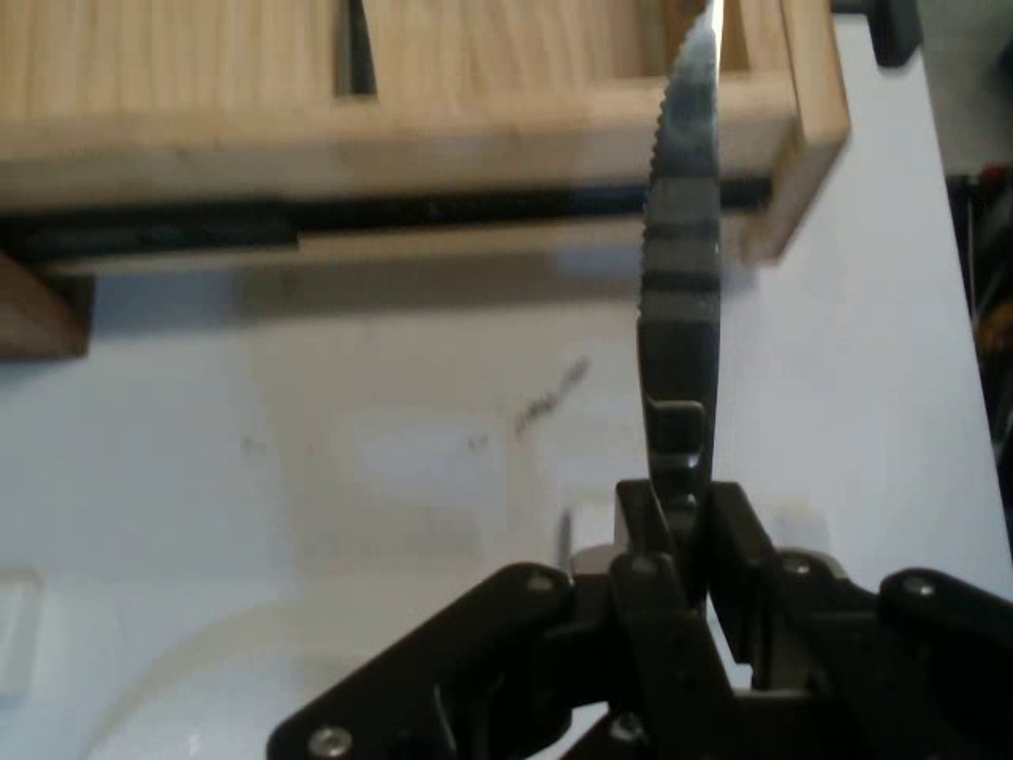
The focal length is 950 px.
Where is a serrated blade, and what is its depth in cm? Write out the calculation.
Pixel: (681, 277)
Edge pixels: (644, 255), (720, 256)
Size in pixels = sqrt((720 - 644)^2 + (256 - 255)^2) = 76 px
True size ≈ 1.3 cm
Depth = focal length * true size / size in pixels = 950 * 1.3 / 76 = 16.2 cm
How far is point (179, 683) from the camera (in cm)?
36.0
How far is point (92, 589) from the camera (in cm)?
37.4
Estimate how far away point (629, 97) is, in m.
0.343
